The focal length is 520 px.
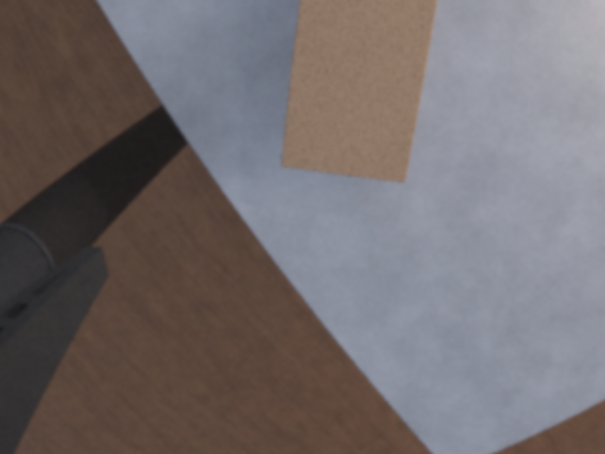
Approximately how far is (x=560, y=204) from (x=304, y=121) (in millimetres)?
243

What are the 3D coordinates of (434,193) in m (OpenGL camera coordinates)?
(0.113, 0.028, -0.436)

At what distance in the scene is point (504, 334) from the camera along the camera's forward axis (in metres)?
0.498

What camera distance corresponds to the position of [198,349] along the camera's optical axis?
1.562 m

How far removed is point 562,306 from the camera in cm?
47.8

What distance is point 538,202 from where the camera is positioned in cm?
43.1

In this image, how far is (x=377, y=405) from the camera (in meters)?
1.604

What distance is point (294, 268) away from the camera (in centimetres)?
48.2

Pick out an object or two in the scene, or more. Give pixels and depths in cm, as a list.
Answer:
- box (360,57): 35.5 cm

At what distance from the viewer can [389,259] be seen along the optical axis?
1.538 feet

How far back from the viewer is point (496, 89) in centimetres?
39.1

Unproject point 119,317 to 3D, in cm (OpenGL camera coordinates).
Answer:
(-56.6, -28.6, -154.2)

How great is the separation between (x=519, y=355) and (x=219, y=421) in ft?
4.606
